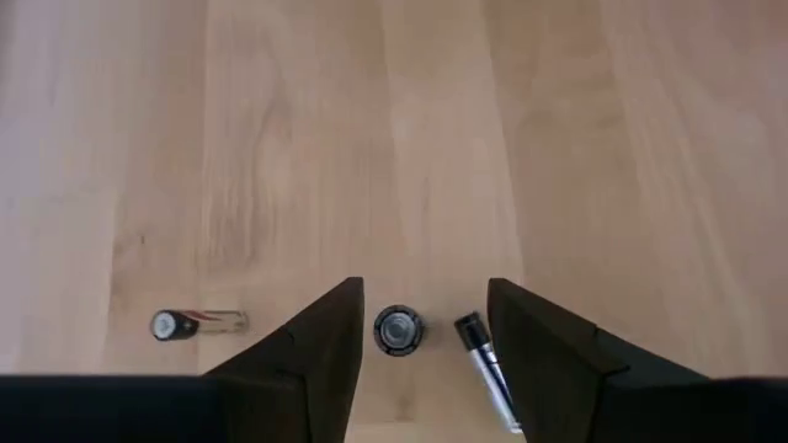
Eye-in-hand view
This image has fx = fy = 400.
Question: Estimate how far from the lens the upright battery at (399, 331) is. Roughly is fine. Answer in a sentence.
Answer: The upright battery at (399, 331) is at a depth of 11 cm.

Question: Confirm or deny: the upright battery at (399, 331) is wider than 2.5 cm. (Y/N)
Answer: N

